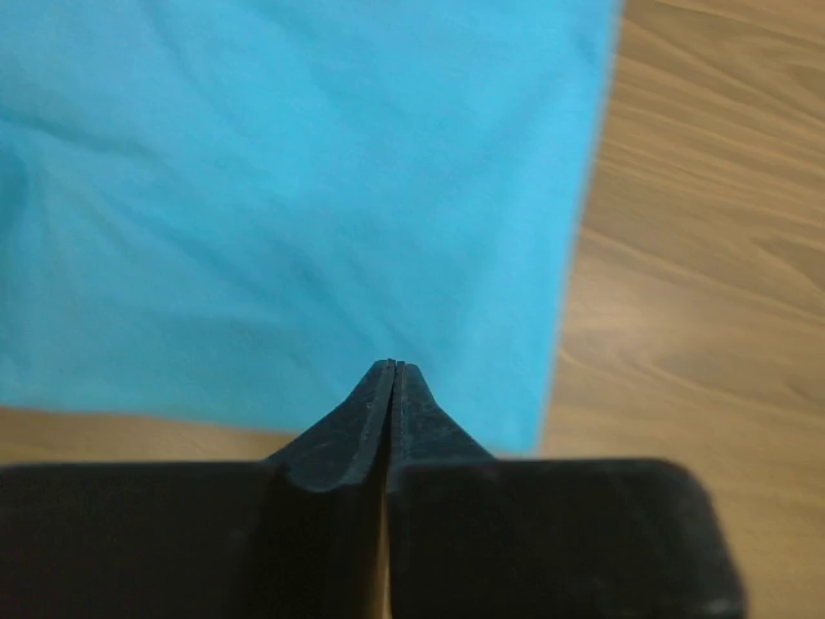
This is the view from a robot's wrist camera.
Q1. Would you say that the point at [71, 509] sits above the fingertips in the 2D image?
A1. no

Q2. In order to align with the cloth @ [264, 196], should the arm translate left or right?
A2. left

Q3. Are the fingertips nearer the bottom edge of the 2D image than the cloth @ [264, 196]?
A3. yes

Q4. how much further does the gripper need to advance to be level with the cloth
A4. ~10.2 cm

